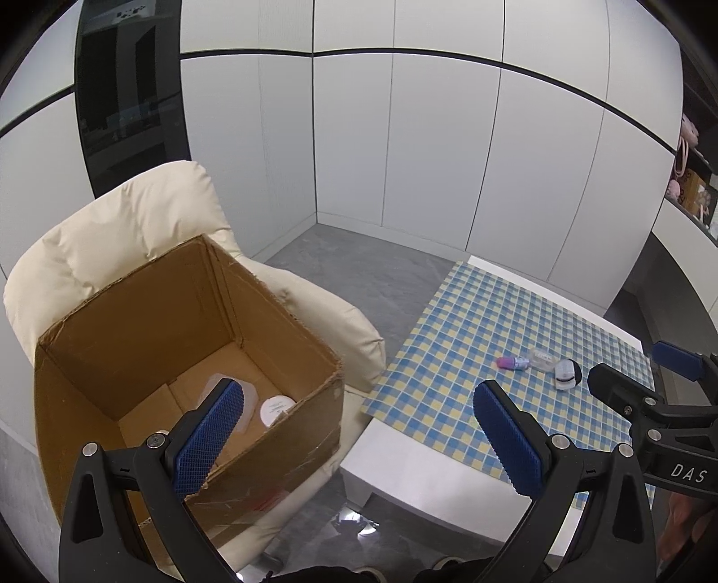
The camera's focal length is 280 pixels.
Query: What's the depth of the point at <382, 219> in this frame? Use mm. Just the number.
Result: 1445
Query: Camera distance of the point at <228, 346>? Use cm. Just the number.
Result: 45.1
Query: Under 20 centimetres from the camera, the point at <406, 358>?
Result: no
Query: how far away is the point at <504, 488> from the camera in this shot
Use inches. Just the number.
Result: 10.1
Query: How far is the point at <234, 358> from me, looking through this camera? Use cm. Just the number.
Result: 43.6
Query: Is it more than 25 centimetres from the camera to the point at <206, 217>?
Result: yes
